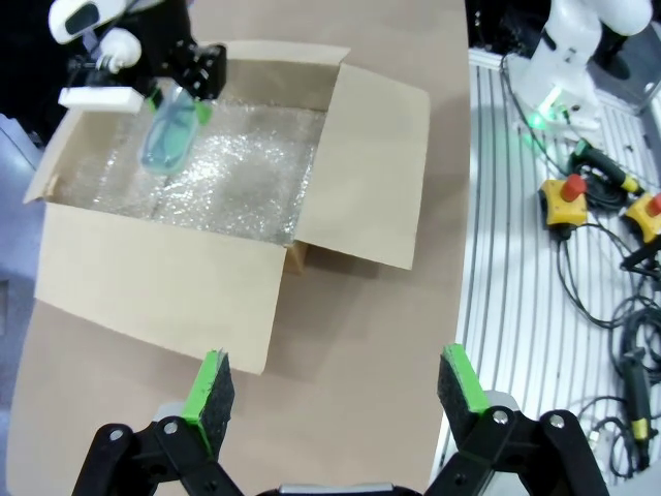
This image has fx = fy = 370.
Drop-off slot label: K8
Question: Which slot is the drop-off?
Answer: K8

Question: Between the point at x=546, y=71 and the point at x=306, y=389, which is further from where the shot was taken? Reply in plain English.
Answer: The point at x=546, y=71 is deeper.

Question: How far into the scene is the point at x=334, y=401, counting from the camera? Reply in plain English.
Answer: The point at x=334, y=401 sits about 39.9 centimetres away.

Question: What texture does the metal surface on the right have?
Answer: Long parallel grooves.

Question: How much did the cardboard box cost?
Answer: Can't tell from the photo.

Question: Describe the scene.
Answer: An open cardboard box lined with bubble wrap sits on a brown surface, and a robot gripper at the upper left holds a clear bluish item over it. Another gripper with green pads is in the foreground. On the right, a white robot base, black cables and yellow boxes with red buttons are on a grooved metal surface.

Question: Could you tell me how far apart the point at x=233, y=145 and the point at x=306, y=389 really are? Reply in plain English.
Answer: approx 34.7 centimetres

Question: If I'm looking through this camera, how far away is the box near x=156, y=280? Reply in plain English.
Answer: Depth: 36.7 centimetres.

